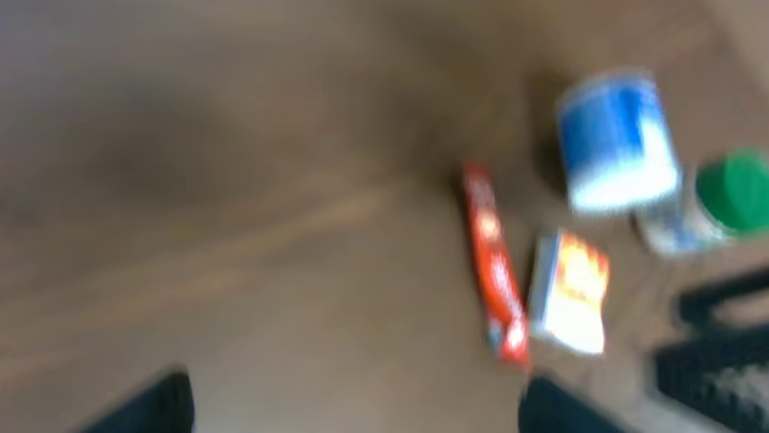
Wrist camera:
Operator: If the aim is to nudge the red packet at (508, 322) so it ends up nearer the green ribbed lid, should the gripper contact the red packet at (508, 322) on its left or right side from the camera's perspective?
Robot: Left
Operator: If you scatter-plot the objects' pixel coordinates on matplotlib's default y-up axes without inverting them, which of the green ribbed lid or the red packet at (508, 322) is plotted lower?
Robot: The green ribbed lid
Operator: Swiping the green ribbed lid toward the gripper: right or left, from the camera's view?
Robot: Left
Operator: Is more or less of the red packet at (508, 322) found on the photo's right half than on its left half?
Robot: More
